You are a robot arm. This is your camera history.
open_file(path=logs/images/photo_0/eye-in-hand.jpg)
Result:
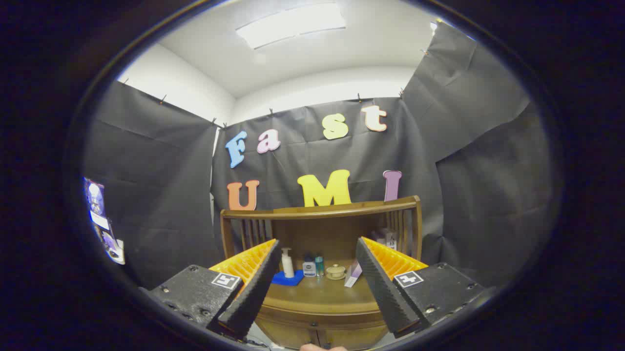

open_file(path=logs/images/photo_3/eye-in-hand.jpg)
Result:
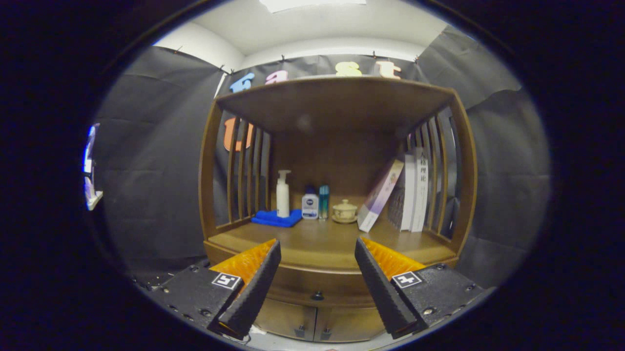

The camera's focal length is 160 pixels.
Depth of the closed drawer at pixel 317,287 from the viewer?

20.4 centimeters

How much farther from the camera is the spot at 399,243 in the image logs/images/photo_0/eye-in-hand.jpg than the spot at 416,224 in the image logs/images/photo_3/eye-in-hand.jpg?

6.4 centimeters

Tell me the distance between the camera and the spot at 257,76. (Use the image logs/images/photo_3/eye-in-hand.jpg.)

103.0 centimeters

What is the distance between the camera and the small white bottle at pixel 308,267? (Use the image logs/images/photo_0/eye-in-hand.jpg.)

57.6 centimeters

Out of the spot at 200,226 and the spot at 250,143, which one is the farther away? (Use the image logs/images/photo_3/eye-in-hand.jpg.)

The spot at 200,226

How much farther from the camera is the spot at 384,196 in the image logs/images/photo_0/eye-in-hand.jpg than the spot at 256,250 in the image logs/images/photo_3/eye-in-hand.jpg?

81.0 centimeters

